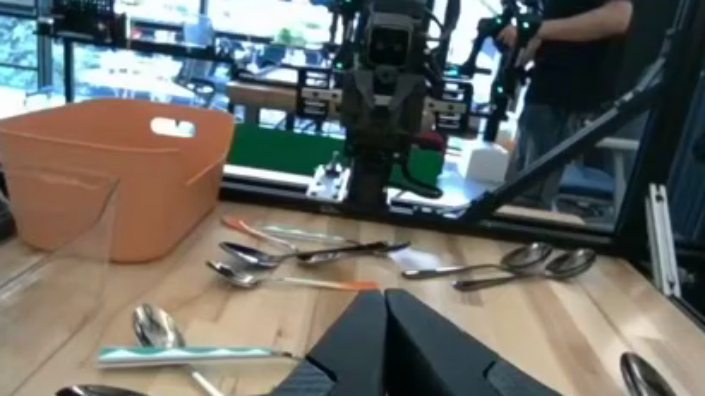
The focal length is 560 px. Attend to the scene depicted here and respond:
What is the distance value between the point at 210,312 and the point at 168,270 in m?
0.093

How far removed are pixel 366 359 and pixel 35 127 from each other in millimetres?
612

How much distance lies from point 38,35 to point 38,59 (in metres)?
0.164

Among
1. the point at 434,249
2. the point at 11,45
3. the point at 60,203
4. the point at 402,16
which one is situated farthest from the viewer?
the point at 11,45

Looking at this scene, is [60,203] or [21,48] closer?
[60,203]

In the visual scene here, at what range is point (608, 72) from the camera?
2185mm

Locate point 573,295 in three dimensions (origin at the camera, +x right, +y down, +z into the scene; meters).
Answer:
(0.241, 0.107, 0.611)

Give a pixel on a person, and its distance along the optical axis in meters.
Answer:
[584, 7], 2.167 meters

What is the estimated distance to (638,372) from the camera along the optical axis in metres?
0.432

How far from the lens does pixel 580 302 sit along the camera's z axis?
0.592 metres

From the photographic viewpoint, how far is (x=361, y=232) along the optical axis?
71.6cm

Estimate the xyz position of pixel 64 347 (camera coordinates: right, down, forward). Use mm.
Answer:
(-208, 108, 387)

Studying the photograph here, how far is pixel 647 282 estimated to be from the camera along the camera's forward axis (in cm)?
67.8

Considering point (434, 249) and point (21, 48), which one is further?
point (21, 48)

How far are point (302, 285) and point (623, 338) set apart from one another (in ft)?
1.009

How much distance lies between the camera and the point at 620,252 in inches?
29.92

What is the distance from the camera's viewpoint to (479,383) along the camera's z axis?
6.8cm

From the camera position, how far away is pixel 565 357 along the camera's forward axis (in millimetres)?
471
